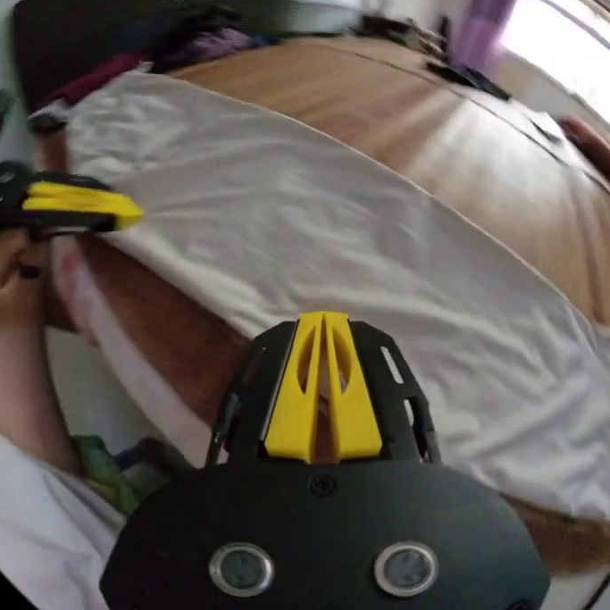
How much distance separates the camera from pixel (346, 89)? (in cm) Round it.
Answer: 57
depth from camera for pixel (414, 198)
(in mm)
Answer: 325
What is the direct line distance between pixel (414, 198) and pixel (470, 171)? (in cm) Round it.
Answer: 26
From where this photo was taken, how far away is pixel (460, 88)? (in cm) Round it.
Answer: 77
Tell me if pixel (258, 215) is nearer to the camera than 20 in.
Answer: Yes
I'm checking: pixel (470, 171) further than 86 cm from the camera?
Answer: No
